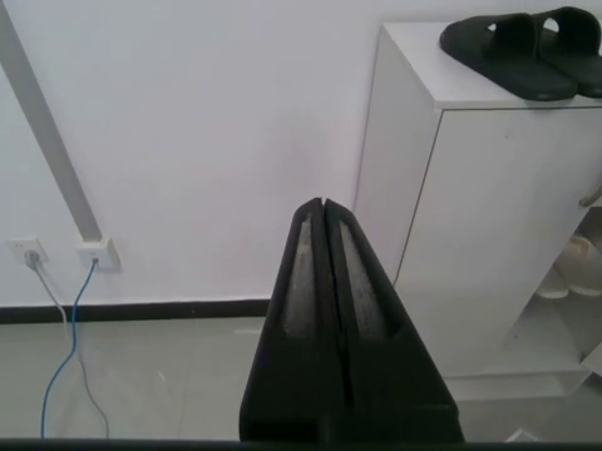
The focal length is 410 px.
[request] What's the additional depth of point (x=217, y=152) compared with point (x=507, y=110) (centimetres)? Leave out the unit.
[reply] 26.2
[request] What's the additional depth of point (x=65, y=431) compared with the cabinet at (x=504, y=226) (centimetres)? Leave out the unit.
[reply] 25.9
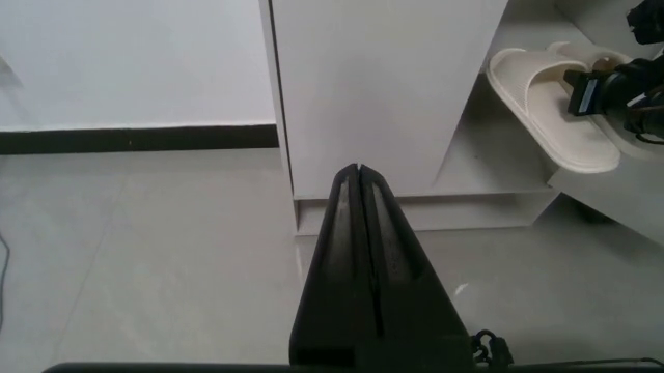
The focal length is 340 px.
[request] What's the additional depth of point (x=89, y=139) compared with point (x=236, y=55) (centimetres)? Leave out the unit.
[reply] 9.7
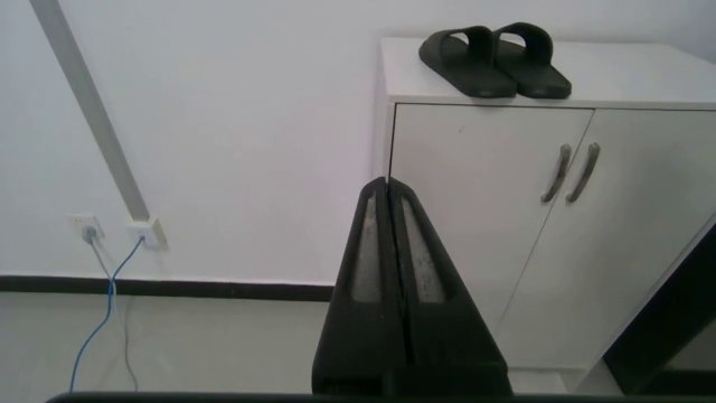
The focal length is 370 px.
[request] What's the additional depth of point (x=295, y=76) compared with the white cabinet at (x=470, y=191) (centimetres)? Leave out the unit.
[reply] 14.7
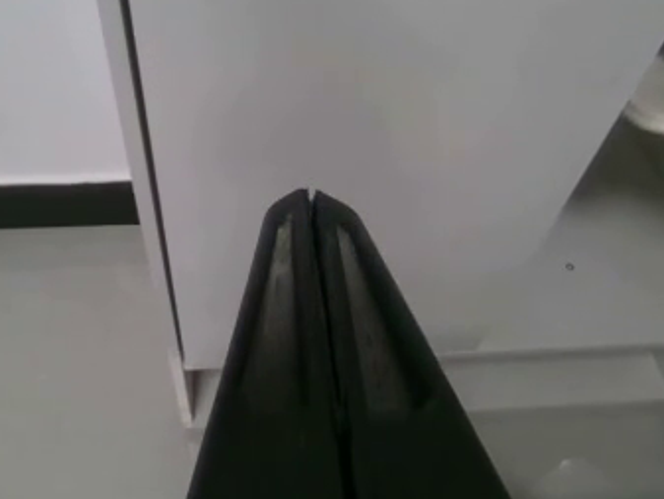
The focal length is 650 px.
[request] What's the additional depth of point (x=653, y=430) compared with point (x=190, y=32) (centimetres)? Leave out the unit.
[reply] 35.3
